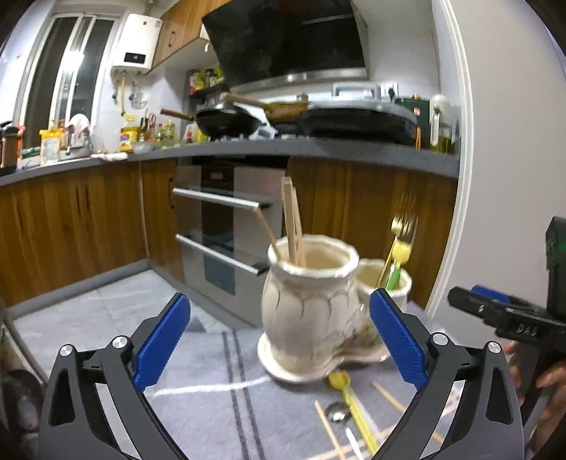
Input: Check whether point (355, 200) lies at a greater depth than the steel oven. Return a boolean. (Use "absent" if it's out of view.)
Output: false
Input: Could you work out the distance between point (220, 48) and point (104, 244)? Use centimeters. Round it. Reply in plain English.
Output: Straight-line distance, point (220, 48) to point (104, 244): 139 centimeters.
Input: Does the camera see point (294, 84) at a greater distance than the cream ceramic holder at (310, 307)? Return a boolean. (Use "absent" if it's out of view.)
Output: true
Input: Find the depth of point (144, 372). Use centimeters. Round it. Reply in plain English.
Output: The camera's distance to point (144, 372) comes out to 6 centimeters.
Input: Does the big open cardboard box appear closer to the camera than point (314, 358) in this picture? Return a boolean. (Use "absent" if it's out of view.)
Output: absent
